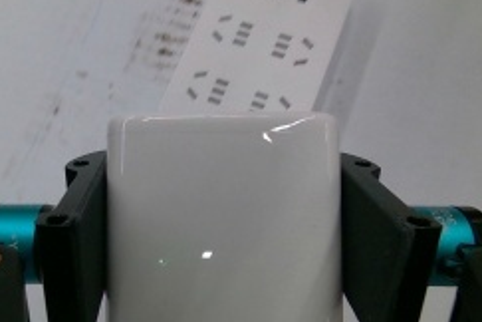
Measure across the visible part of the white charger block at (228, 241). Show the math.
Physical size ≈ 4.7 cm
Opposite edges: (110, 241), (340, 241)
Size in pixels = 340 - 110 = 230 px
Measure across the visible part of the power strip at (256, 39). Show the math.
Physical size ≈ 8.4 cm
Opposite edges: (200, 19), (327, 65)
Size in pixels = sqrt((327 - 200)^2 + (65 - 19)^2) = 135 px
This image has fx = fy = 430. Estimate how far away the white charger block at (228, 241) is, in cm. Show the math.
Distance from the camera = focal length * physical size / size in pixels = 430 * 4.7 / 230 = 8.8 cm
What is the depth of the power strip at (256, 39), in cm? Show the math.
Distance from the camera = focal length * physical size / size in pixels = 430 * 8.4 / 135 = 26.8 cm
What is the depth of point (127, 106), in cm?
29.5
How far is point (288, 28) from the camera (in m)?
0.267
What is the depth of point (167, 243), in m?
0.086
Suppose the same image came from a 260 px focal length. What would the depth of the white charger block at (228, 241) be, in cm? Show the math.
Distance from the camera = focal length * physical size / size in pixels = 260 * 4.7 / 230 = 5.3 cm
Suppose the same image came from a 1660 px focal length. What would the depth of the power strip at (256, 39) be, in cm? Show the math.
Distance from the camera = focal length * physical size / size in pixels = 1660 * 8.4 / 135 = 103.3 cm
